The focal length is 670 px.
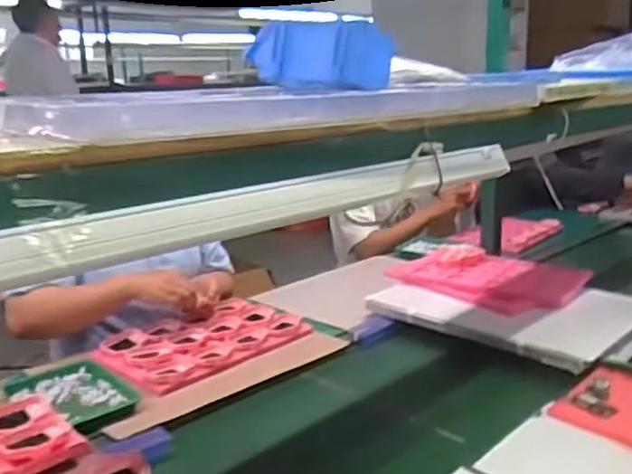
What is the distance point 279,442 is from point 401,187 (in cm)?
49.4

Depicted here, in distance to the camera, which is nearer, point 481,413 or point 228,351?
point 481,413

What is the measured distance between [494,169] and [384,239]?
128.7 centimetres

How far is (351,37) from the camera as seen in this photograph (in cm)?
82.3

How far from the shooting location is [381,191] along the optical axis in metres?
0.651

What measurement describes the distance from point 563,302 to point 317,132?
0.914 meters

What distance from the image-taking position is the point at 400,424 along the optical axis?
1010 mm

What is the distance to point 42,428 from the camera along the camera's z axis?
0.853 metres

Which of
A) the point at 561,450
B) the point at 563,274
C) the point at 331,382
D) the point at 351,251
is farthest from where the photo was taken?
the point at 351,251

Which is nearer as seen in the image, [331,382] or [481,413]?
[481,413]

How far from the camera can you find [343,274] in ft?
5.869

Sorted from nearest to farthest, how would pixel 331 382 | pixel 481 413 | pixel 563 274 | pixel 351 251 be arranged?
pixel 481 413
pixel 331 382
pixel 563 274
pixel 351 251

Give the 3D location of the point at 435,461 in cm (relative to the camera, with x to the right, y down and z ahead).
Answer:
(16.8, 31.7, 94.2)

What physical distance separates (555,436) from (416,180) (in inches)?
19.31

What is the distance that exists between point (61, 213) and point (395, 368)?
2.802 ft

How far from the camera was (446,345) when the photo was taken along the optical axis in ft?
4.099

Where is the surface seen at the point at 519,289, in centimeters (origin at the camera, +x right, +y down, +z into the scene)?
(43.0, 11.2, 141.1)

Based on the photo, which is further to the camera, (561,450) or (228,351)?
(228,351)

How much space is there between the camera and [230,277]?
1.635 m

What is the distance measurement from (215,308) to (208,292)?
56mm

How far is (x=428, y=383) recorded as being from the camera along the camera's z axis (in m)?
1.132

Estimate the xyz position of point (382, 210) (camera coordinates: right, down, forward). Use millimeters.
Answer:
(210, -84, 2101)

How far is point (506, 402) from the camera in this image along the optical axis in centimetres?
105.6
